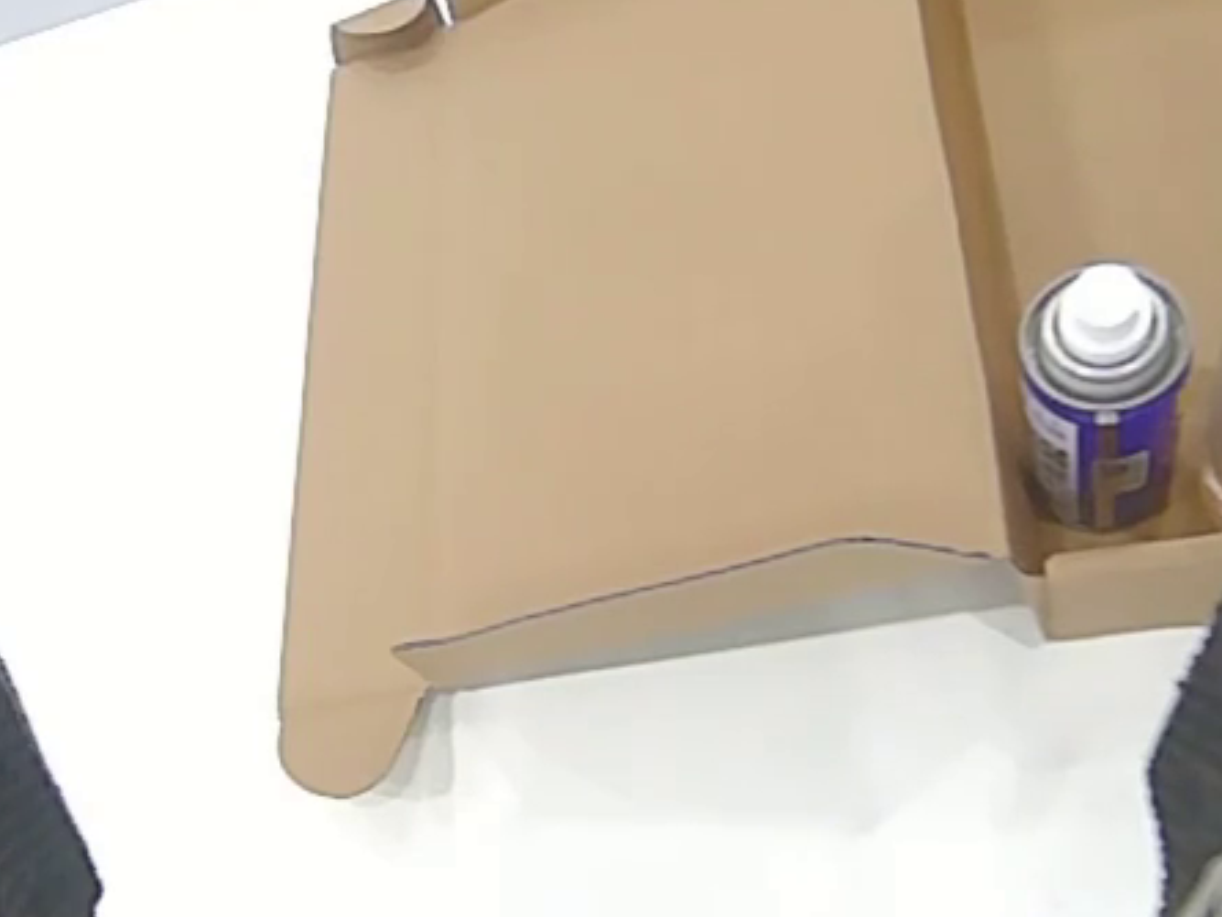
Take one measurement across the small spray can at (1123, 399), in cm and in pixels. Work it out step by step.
Real size ≈ 4.2 cm
Edges: (1022, 399), (1182, 399)
Size in pixels = 1182 - 1022 = 160 px
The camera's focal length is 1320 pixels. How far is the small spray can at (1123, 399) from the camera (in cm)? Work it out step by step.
Depth = focal length · real size / size in pixels = 1320 · 4.2 / 160 = 34.6 cm
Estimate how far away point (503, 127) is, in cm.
53.9
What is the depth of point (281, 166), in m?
0.599
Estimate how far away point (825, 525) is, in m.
0.398
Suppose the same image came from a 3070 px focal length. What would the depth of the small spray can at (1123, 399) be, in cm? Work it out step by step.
Depth = focal length · real size / size in pixels = 3070 · 4.2 / 160 = 80.6 cm
